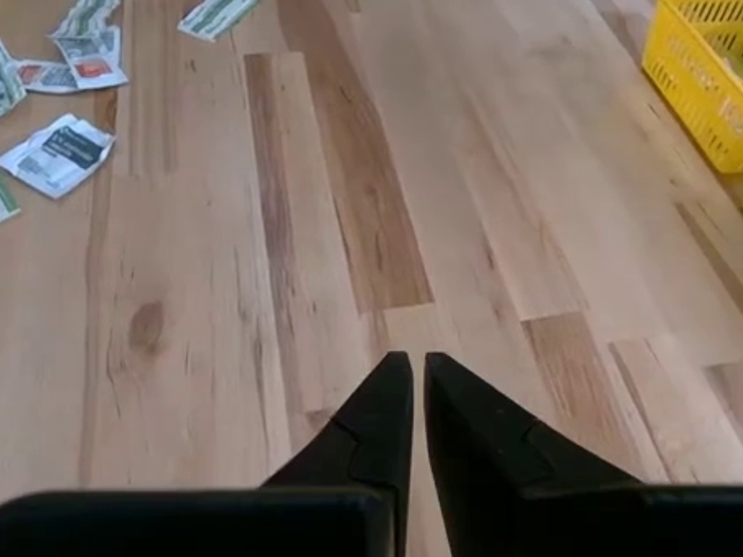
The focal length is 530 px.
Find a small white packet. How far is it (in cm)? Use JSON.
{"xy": [53, 162], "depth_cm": 32.3}
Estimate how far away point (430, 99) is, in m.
0.39
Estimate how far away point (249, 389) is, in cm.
26.1
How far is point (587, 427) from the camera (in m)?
0.26
